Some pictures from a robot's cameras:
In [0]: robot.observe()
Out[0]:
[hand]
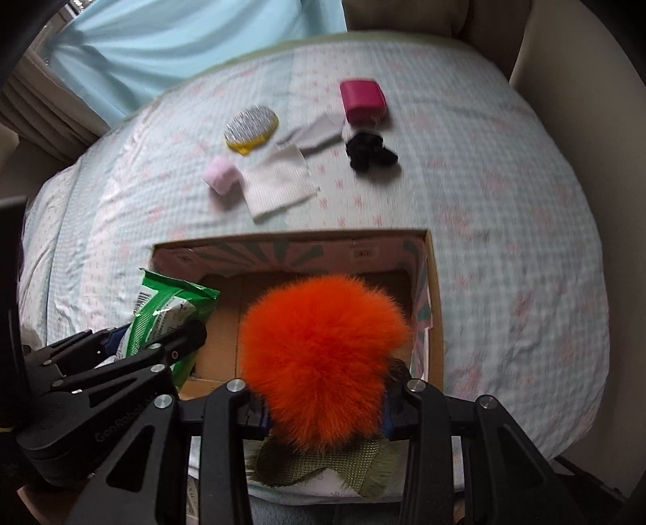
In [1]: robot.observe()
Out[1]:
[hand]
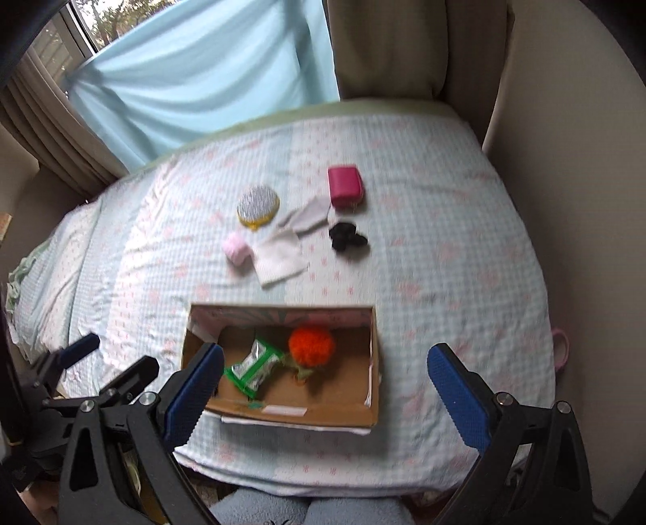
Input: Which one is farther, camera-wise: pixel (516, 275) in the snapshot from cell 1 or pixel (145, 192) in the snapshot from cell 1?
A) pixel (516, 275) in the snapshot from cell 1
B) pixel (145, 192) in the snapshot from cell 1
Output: B
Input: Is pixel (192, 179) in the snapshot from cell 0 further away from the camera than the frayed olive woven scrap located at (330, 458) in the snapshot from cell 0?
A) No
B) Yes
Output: B
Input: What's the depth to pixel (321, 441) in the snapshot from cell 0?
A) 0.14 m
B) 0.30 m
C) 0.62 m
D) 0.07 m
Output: D
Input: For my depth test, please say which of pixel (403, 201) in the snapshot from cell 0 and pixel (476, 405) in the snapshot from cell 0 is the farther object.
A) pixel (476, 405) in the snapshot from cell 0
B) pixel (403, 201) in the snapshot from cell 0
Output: B
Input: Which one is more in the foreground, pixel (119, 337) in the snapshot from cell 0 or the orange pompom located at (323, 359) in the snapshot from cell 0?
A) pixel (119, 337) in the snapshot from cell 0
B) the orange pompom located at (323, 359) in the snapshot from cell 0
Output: B
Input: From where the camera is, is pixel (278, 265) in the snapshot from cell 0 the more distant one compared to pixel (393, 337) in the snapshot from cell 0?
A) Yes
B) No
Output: A
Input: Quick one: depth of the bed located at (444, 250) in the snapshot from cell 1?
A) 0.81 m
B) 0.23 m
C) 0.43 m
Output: C
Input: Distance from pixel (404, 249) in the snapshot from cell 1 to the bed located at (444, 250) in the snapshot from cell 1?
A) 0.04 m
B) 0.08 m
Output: B
